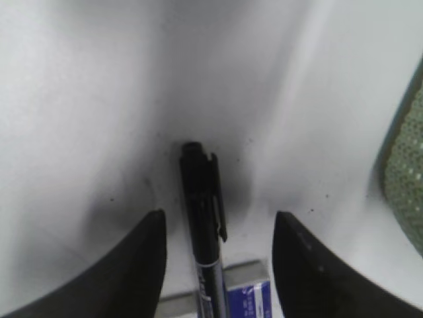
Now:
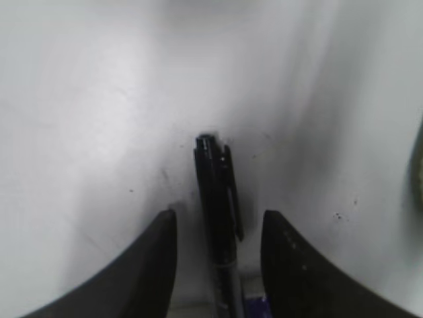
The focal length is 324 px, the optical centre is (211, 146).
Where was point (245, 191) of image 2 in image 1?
[228, 193]
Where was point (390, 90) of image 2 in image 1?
[369, 95]
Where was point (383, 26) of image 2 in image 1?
[369, 32]
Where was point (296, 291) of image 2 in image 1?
on the gripper
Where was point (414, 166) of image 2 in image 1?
[380, 164]
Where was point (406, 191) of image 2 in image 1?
[371, 185]
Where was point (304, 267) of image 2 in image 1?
on the gripper
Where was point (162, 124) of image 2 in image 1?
[145, 131]
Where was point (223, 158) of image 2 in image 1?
[209, 166]
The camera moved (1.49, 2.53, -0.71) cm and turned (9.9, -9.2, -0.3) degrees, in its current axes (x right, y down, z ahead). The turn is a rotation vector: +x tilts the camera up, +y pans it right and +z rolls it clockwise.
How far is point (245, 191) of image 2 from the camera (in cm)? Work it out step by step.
In image 1: (228, 193)
Lens distortion: small
Corrected for the turn = (228, 193) rotated by (-9.9, 9.2, 0.3) degrees = (283, 254)
Shift in y = 254 - 191 = 63 px
Pixels from centre = 254 - 146 = 108 px
Depth = (focal length * move down - pixels from centre * move ahead) / shift = (324 * 2.53 - 108 * (-0.71)) / 63 = (819.72 - (-76.68)) / 63 = 896.4 / 63 = 14.2 cm
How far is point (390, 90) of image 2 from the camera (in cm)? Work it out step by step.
In image 1: (369, 95)
Lens distortion: small
Corrected for the turn = (369, 95) rotated by (-9.9, 9.2, 0.3) degrees = (437, 150)
Shift in y = 150 - 90 = 60 px
Pixels from centre = 150 - 146 = 4 px
Depth = (focal length * move down - pixels from centre * move ahead) / shift = (324 * 2.53 - 4 * (-0.71)) / 60 = (819.72 - (-2.84)) / 60 = 822.56 / 60 = 13.7 cm
